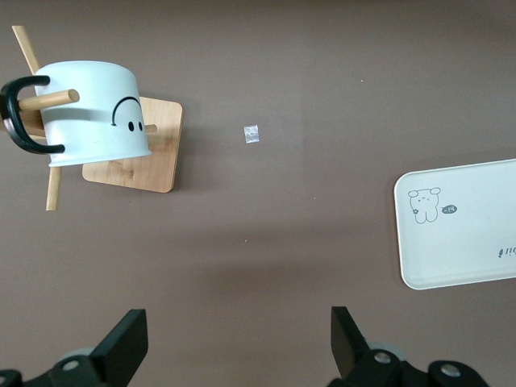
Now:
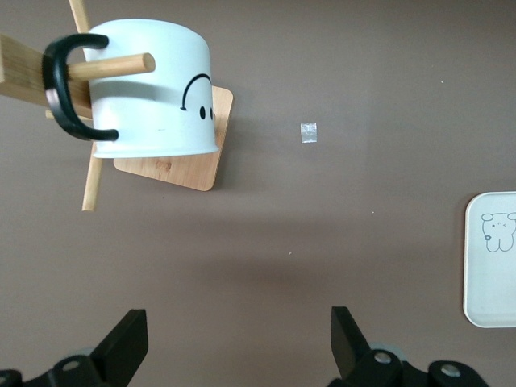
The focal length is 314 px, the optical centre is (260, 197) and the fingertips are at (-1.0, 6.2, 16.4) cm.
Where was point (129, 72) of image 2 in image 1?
[61, 103]
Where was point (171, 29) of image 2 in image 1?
[97, 66]
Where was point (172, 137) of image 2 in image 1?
[106, 146]
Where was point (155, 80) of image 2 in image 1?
[88, 105]
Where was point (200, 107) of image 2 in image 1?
[129, 122]
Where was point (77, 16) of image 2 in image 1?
[29, 59]
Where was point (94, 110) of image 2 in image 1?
[46, 131]
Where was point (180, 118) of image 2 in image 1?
[111, 132]
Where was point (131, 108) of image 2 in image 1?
[72, 127]
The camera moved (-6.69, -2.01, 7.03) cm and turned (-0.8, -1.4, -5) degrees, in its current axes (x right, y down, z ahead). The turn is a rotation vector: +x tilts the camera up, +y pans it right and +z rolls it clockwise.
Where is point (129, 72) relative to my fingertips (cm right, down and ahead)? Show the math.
In image 1: (61, 103)
Lens distortion: small
With the camera's turn undone = (61, 103) rotated by (0.8, 1.4, 5) degrees = (80, 83)
Parallax in x = 80 - 129 = -49 px
Pixels from centre = 80 - 260 = -180 px
Depth = (focal length * move right - pixels from centre * move ahead) / parallax = (314 * (-6.69) - (-180) * 7.03) / (-49) = (-2100.66 - (-1265.4)) / (-49) = -835.26 / (-49) = 17.0 cm
Right of the camera = (x - centre x) * depth / focal length = (129 - 260) * 17.0 / 314 = -7.1 cm
Down from the camera = (y - centre y) * depth / focal length = (72 - 197) * 17.0 / 314 = -6.8 cm
Offset = (right, down, depth) - fingertips = (-7.1, -6.8, 17.0) - (-1.0, 6.2, 16.4) = (-6.1, -13.0, 0.6) cm
Would the fingertips close on that exact spot? no
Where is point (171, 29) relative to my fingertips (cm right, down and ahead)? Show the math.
In image 1: (97, 66)
Lens distortion: small
With the camera's turn undone = (97, 66) rotated by (0.8, 1.4, 5) degrees = (118, 49)
Parallax in x = 118 - 171 = -53 px
Pixels from centre = 118 - 260 = -142 px
Depth = (focal length * move right - pixels from centre * move ahead) / parallax = (314 * (-6.69) - (-142) * 7.03) / (-53) = (-2100.66 - (-998.26)) / (-53) = -1102.4 / (-53) = 20.8 cm
Right of the camera = (x - centre x) * depth / focal length = (171 - 260) * 20.8 / 314 = -5.9 cm
Down from the camera = (y - centre y) * depth / focal length = (29 - 197) * 20.8 / 314 = -11.1 cm
Offset = (right, down, depth) - fingertips = (-5.9, -11.1, 20.8) - (-1.0, 6.2, 16.4) = (-4.9, -17.3, 4.4) cm
Would the fingertips close on that exact spot? no
